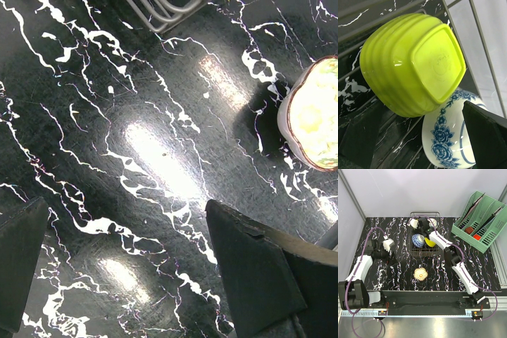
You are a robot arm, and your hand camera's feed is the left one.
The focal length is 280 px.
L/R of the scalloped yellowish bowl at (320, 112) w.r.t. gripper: Right
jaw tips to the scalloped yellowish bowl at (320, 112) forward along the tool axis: 139mm
